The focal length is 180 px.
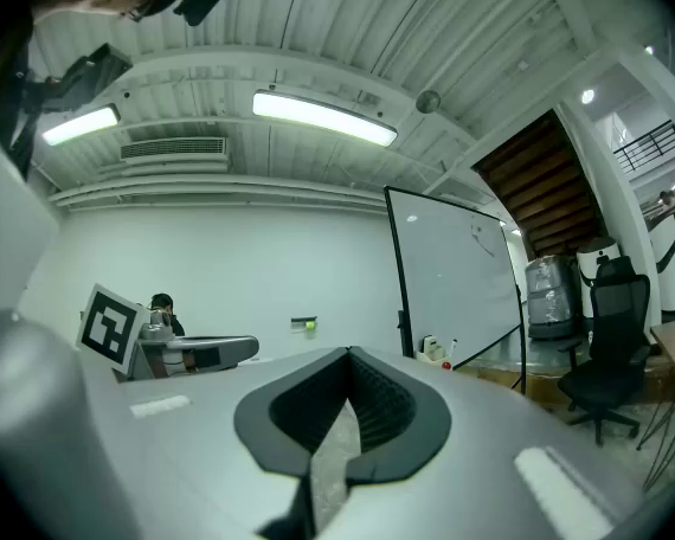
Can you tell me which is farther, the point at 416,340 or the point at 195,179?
the point at 195,179

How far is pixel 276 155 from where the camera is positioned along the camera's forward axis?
184.7 cm

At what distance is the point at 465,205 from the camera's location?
262.6 centimetres

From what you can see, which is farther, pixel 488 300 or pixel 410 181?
pixel 410 181

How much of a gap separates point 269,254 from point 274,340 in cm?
103.6

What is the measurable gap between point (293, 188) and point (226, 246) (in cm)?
108.9

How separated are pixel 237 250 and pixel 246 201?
62.8 centimetres

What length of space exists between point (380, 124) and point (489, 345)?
70.30 inches

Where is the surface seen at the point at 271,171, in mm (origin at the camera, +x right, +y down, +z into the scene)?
(-881, -1291, 2102)

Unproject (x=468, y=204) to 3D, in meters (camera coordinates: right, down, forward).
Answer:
(2.317, -1.155, 2.592)

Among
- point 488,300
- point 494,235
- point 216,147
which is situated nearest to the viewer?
point 488,300

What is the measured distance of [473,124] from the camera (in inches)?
51.76

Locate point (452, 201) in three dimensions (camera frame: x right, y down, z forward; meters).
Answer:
(1.946, -1.143, 2.553)

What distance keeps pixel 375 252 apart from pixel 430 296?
1.919 meters

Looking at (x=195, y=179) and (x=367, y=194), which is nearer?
(x=195, y=179)

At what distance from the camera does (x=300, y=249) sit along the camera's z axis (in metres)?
2.286

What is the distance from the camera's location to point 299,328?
6.757ft

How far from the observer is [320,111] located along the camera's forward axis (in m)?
1.051

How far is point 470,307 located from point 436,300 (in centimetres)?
28.3

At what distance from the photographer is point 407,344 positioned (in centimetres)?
66.4

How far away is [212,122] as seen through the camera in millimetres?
1252

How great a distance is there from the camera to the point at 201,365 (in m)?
0.142

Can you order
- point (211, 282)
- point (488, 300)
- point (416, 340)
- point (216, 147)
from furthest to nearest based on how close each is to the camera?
1. point (211, 282)
2. point (216, 147)
3. point (488, 300)
4. point (416, 340)
